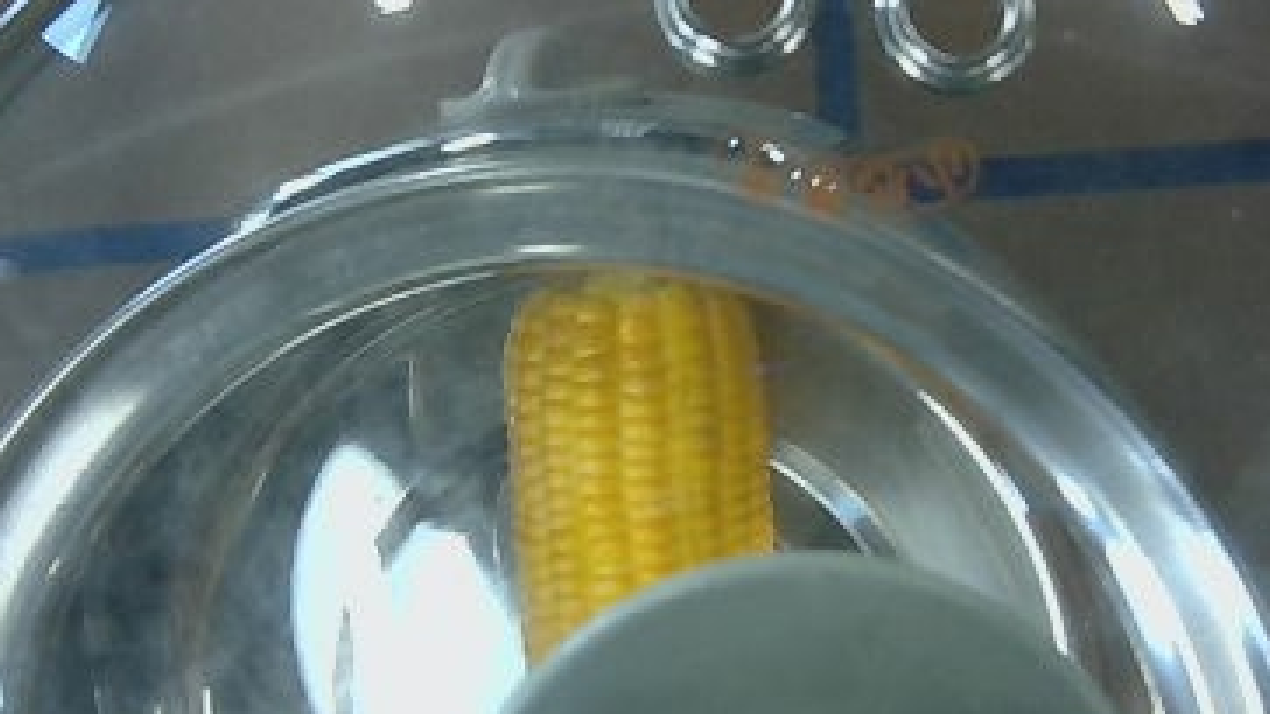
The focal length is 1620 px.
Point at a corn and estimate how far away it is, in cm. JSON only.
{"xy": [641, 425], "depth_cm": 29.2}
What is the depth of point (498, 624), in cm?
27.6
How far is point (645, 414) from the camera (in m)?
0.292
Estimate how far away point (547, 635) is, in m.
0.288
